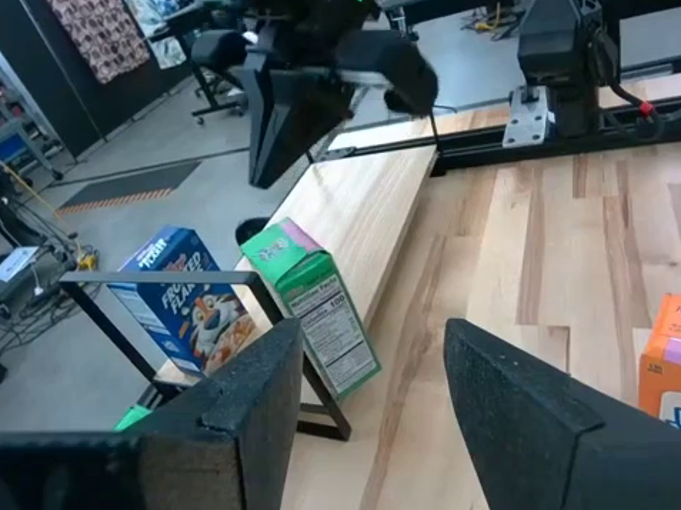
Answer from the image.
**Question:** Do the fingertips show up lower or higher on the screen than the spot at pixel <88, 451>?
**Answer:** In the photo, the fingertips appear higher than the spot at pixel <88, 451>.

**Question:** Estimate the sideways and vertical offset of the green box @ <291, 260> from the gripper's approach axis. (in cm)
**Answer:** The sideways and vertical offset from the gripper's axis to the green box @ <291, 260> is 3.6 cm to the left and 4.7 cm down.

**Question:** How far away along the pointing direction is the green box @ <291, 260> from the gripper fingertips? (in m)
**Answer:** Approximately 0.178 m.

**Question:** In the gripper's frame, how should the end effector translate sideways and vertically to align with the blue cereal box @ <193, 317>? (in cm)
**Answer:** Aligning the claw with the blue cereal box @ <193, 317> in the gripper's frame takes 12.8 cm to the left and 12.6 cm down.

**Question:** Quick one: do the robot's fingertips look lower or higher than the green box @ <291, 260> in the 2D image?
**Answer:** In the 2D image, the robot's fingertips appear lower than the green box @ <291, 260>.

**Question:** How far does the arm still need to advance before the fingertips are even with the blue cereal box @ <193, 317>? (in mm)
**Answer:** Roughly 252 mm.

